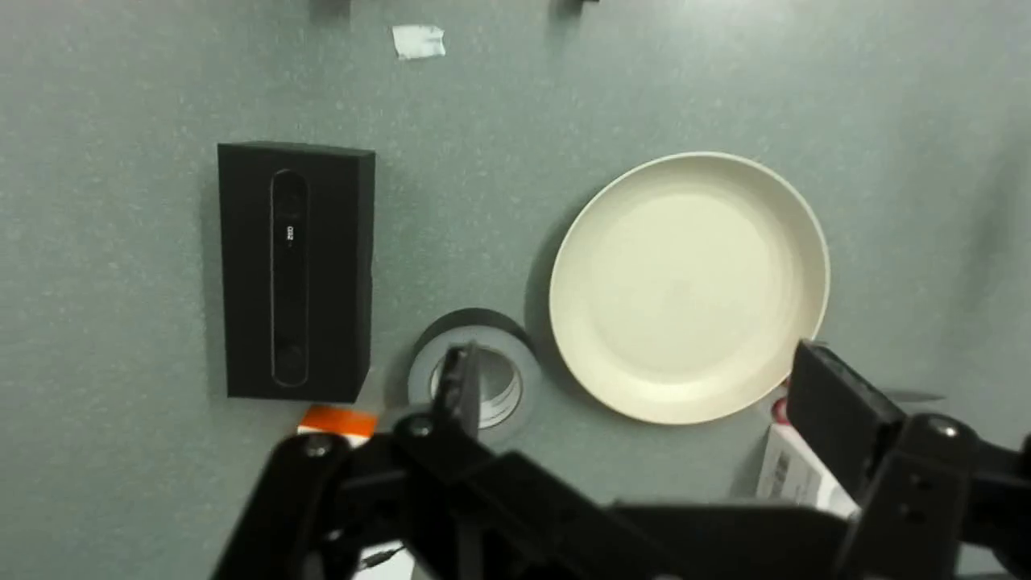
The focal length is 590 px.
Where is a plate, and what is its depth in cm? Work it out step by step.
Position in the image: (693, 271)
Edge pixels: (605, 404), (771, 170)
Apparent span = sqrt((771 - 605)^2 + (404 - 170)^2) = 287 px
Actual span ≈ 25.1 cm
Distance from the camera = focal length * actual span / apparent span = 590 * 25.1 / 287 = 51.6 cm
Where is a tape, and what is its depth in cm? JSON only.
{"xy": [474, 325], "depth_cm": 50.8}
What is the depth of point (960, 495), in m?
0.089
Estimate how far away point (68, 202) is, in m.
0.507
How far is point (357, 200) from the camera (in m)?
0.446
